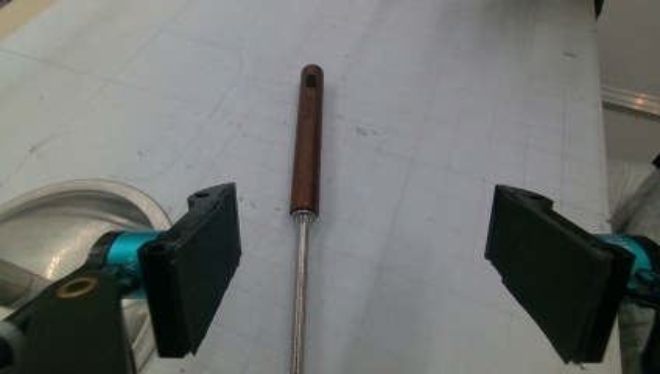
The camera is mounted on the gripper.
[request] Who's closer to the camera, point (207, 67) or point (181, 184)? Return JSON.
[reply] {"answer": "point (181, 184)"}
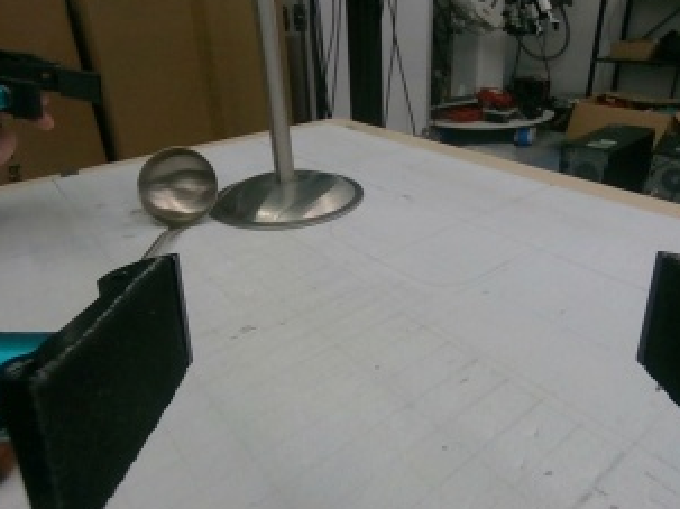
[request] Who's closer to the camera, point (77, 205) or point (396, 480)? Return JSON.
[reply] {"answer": "point (396, 480)"}
